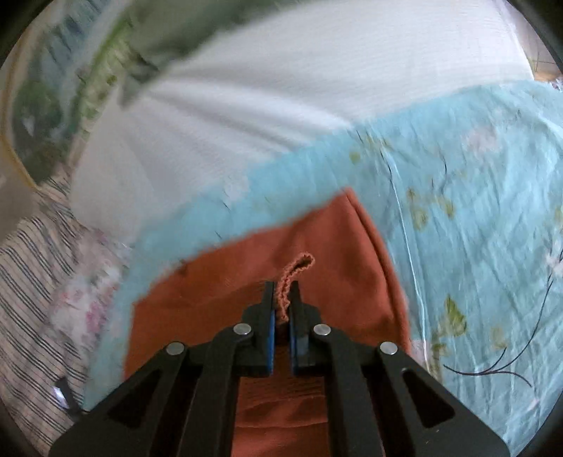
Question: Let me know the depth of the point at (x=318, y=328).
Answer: Approximately 0.080 m.

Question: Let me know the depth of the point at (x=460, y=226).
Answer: Approximately 0.174 m.

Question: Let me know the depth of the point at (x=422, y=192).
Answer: Approximately 0.222 m.

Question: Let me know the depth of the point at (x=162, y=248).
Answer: Approximately 0.500 m.

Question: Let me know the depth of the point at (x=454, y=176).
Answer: Approximately 0.202 m.

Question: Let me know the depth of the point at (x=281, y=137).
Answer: Approximately 0.405 m.

